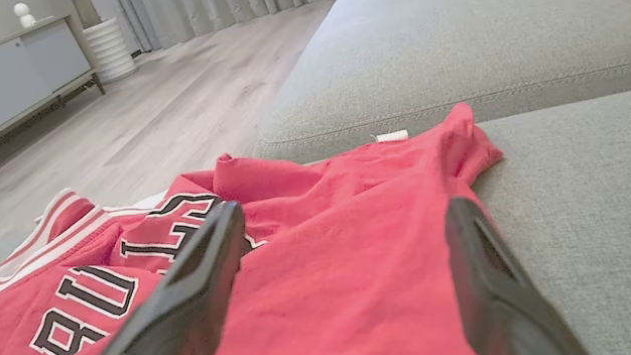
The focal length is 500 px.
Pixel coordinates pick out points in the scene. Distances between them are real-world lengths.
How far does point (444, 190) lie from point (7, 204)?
1.98 m

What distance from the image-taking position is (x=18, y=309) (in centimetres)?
32.0

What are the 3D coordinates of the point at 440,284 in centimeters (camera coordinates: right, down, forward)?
(5.3, 4.5, 20.5)

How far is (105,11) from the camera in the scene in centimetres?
364.8

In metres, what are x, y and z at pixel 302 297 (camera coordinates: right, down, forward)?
(-0.006, 0.057, 0.238)

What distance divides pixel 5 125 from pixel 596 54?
8.359 ft

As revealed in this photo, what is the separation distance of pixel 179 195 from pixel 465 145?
0.19m

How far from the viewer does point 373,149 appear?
39.6 centimetres

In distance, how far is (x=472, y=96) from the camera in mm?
536

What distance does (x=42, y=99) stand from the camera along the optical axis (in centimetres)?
261.0

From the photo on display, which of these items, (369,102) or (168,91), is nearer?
(369,102)

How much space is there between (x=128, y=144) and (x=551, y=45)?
177.6cm

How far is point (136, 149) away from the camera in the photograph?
6.225 ft

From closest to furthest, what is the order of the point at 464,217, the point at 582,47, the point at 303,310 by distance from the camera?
the point at 464,217 → the point at 303,310 → the point at 582,47

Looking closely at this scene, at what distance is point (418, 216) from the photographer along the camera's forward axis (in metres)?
0.25

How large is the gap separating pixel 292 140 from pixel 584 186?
38.3cm

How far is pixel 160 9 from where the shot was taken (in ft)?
12.62

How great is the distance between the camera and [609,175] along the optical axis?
268mm

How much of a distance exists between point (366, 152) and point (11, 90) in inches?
100.65

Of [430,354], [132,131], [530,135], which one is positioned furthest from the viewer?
[132,131]

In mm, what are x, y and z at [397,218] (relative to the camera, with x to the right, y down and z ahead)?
(43, 22, 260)

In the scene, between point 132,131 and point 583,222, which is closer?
point 583,222

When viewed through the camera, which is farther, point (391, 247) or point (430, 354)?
point (391, 247)
